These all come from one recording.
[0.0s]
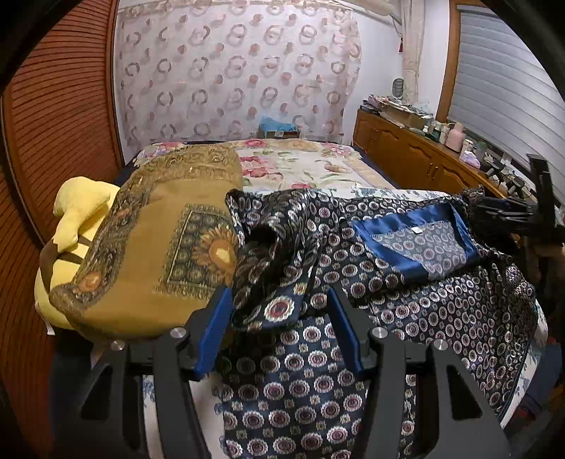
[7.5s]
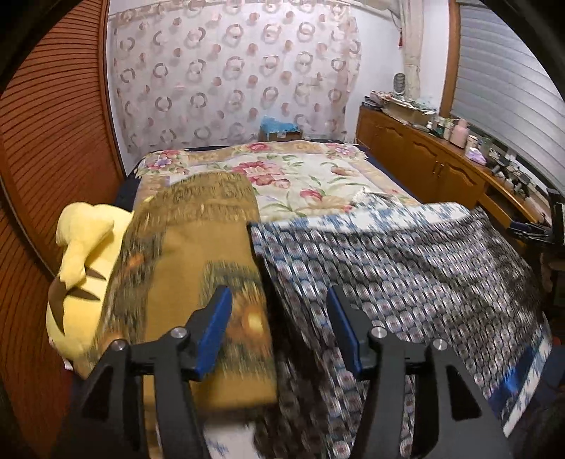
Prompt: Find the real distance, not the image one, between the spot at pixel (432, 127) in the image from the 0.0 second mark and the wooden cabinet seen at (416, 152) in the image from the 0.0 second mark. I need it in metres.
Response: Roughly 0.41 metres.

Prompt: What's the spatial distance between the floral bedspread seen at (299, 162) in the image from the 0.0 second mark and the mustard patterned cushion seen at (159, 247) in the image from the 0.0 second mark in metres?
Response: Roughly 1.09 metres.

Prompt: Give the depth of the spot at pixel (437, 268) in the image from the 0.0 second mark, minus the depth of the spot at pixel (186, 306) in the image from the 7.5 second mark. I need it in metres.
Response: 0.06 metres.

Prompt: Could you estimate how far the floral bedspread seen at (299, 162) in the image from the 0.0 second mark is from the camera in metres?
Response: Roughly 1.15 metres.

